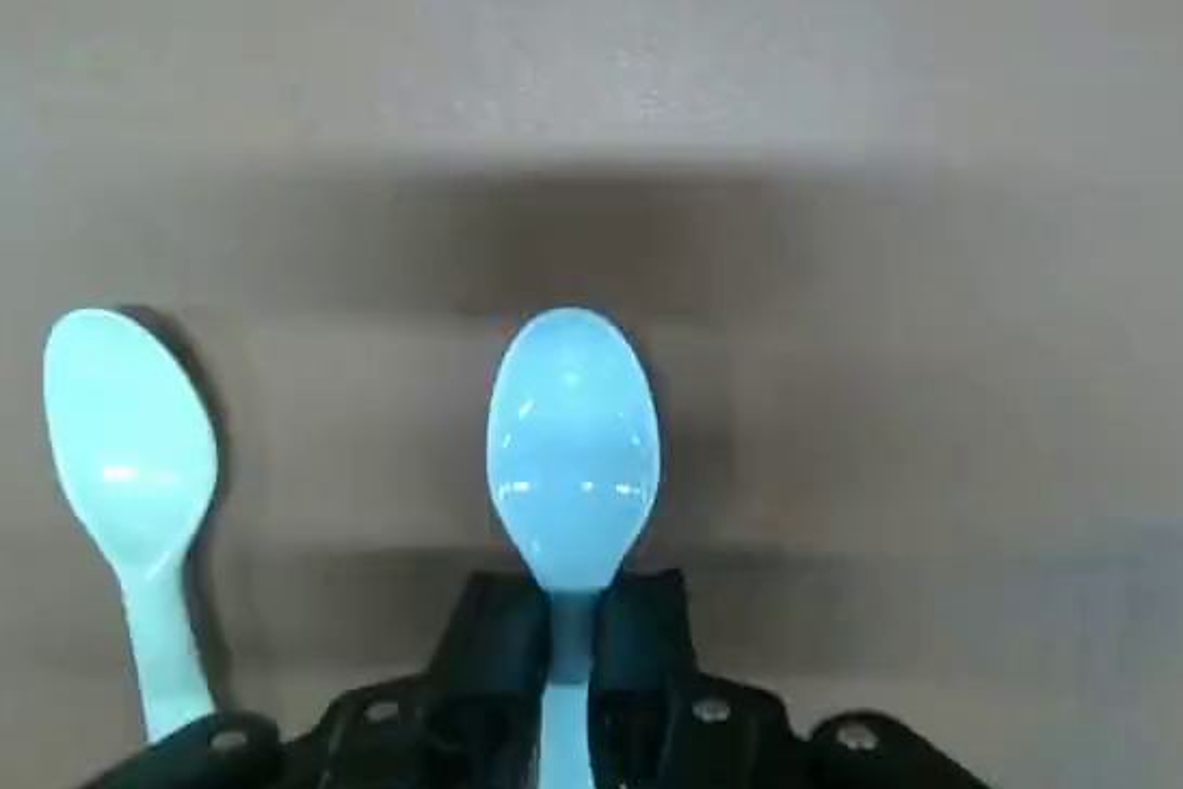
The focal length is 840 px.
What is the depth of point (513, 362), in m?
0.155
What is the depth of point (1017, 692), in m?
0.181
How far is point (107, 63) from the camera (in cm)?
15.5
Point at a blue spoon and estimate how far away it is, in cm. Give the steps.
Location: (130, 431)
Edge pixels: (89, 535), (212, 492)
Size in pixels = √((212 − 89)² + (535 − 492)²) = 130 px
Physical size ≈ 2.7 cm
Distance from the camera = focal length × physical size / size in pixels = 840 × 2.7 / 130 = 17.4 cm
